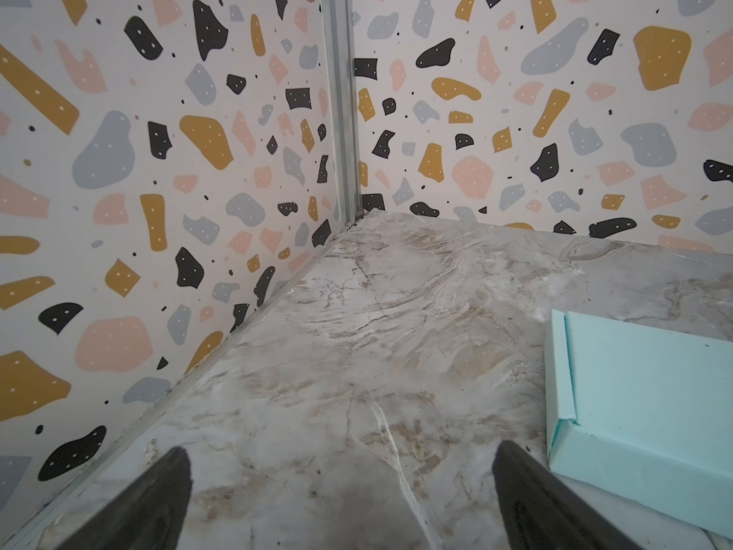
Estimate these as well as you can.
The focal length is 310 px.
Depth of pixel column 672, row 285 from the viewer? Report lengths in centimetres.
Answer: 34.5 centimetres
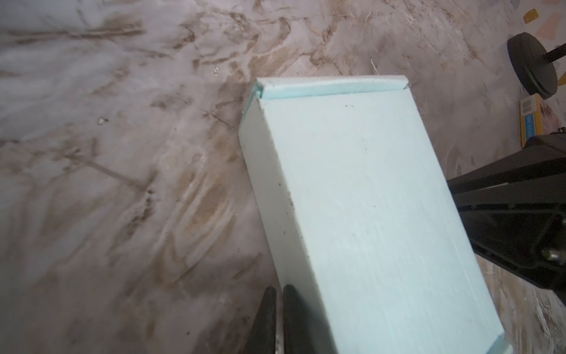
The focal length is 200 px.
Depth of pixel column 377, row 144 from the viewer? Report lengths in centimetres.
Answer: 10.6 centimetres
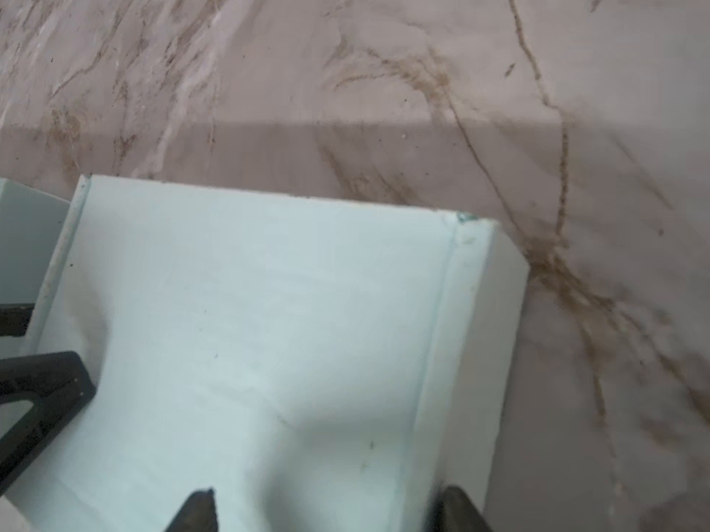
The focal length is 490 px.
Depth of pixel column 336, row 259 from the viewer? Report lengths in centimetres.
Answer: 10.9 centimetres
